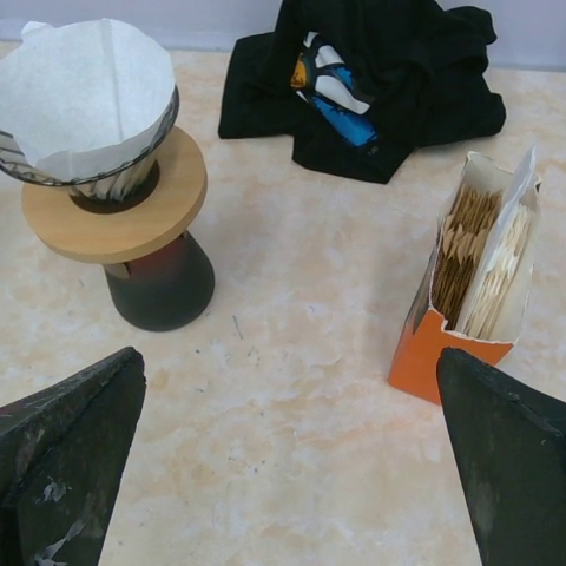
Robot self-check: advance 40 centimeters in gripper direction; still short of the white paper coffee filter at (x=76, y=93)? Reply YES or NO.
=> NO
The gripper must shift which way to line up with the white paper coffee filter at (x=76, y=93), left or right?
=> left
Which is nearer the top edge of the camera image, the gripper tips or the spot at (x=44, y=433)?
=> the gripper tips
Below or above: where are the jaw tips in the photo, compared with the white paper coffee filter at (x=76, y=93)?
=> below
